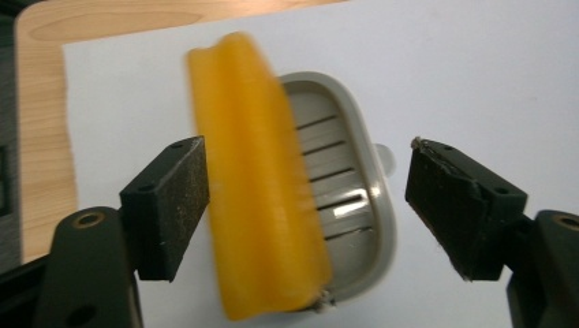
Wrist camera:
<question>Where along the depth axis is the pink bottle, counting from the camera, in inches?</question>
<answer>Not found.</answer>
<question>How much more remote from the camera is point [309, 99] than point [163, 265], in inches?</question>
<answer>4.1</answer>
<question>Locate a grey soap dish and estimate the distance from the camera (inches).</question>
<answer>[355, 198], 6.4 inches</answer>
